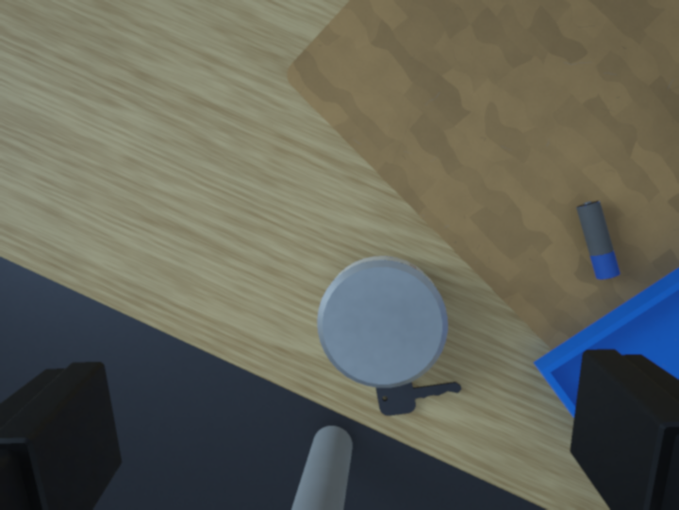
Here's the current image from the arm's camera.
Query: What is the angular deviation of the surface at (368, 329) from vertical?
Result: 90 degrees.
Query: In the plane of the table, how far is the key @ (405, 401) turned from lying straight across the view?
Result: 11 degrees.
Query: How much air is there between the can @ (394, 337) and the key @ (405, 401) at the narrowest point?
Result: 5 mm.
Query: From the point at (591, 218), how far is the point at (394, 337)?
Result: 148 mm.
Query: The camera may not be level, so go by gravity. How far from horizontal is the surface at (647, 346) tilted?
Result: 0 degrees.
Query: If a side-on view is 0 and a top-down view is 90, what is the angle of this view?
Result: 82 degrees.
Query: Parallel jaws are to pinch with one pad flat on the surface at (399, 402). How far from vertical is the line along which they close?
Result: 0 degrees.
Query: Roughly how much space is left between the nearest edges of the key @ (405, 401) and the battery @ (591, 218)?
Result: 117 mm.
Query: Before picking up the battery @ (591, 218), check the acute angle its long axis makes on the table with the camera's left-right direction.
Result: 72 degrees.
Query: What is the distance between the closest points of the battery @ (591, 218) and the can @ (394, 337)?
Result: 101 mm.
